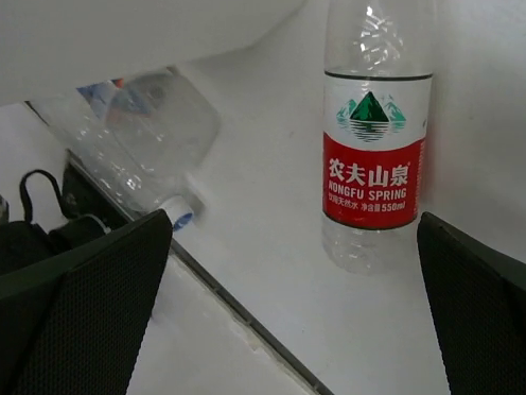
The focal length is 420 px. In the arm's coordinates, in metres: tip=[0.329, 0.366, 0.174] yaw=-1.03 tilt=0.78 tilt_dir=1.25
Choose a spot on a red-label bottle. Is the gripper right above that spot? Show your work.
Red-label bottle: at (379, 122)
Going straight down, the gripper lands at: (405, 149)
Error right in the image ≈ -0.013 m
Error up in the image ≈ 0.016 m
Image right, in the arm's axes = (cos(yaw), sin(yaw)) = (cos(-1.03), sin(-1.03)) = (0.515, -0.857)
Image up, in the arm's axes = (-sin(yaw), cos(yaw)) = (0.857, 0.515)
Move = error right * image right + error up * image up = -0.013 * (0.515, -0.857) + 0.016 * (0.857, 0.515) = (0.007, 0.019) m
New position = tip + move = (0.329, 0.366) + (0.007, 0.019) = (0.336, 0.385) m
Distance to move = sqrt(0.007^2 + 0.019^2) = 0.02025 m
Lined up (within 0.02 m)? 0.02025 >= 0.02, so no
